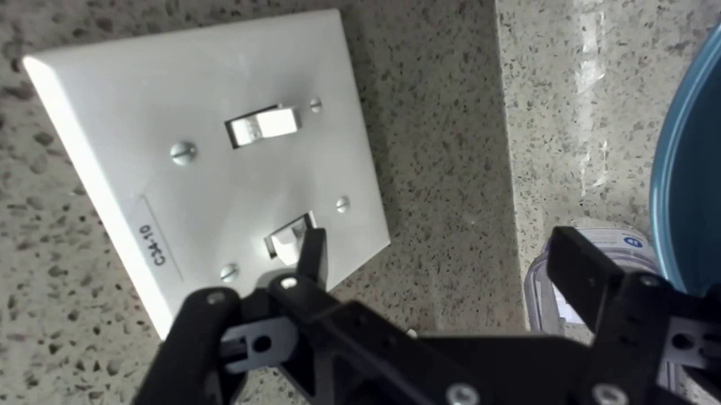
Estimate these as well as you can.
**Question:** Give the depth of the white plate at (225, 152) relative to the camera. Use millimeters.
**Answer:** 143 mm from the camera.

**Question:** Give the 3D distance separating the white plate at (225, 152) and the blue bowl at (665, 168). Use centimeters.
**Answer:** That's roughly 16.5 cm.

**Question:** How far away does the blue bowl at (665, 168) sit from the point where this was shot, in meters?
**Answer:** The camera is 0.159 m from the blue bowl at (665, 168).

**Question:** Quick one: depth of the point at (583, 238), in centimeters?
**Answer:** That's 14.5 cm.

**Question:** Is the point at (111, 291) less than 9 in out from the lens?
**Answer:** Yep

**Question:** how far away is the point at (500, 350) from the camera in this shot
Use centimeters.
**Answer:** About 9.2 cm.

